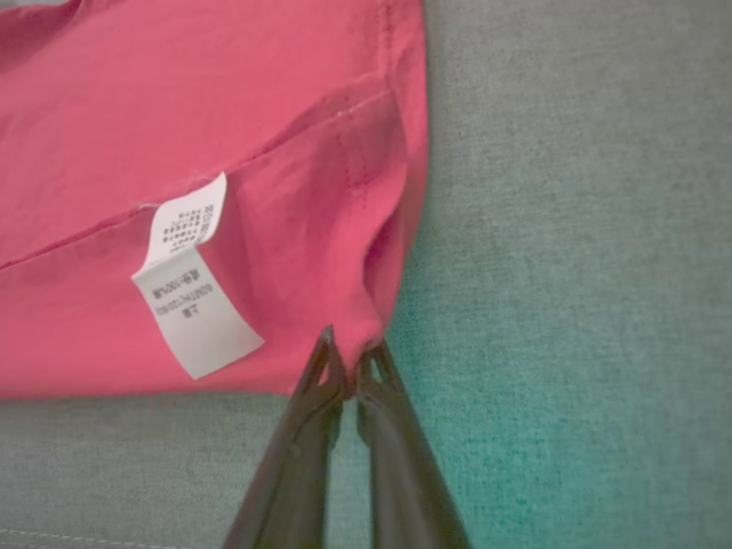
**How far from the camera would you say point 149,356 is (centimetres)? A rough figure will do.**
13 centimetres

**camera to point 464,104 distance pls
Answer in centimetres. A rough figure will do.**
14 centimetres

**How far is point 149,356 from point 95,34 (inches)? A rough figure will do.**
8 inches

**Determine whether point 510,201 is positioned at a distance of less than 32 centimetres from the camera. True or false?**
true

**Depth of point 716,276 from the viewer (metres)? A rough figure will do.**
0.11 metres

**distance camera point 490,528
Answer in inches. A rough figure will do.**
4 inches

